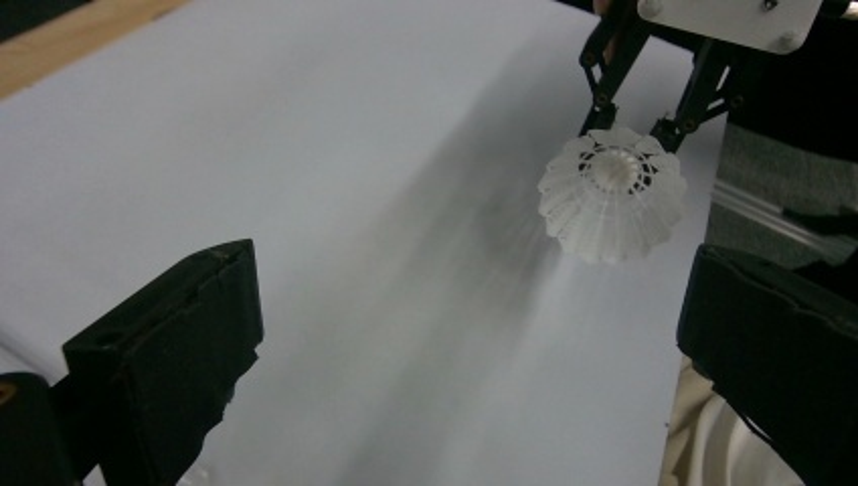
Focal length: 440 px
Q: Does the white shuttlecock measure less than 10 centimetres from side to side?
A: yes
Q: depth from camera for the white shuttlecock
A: 22.5 centimetres
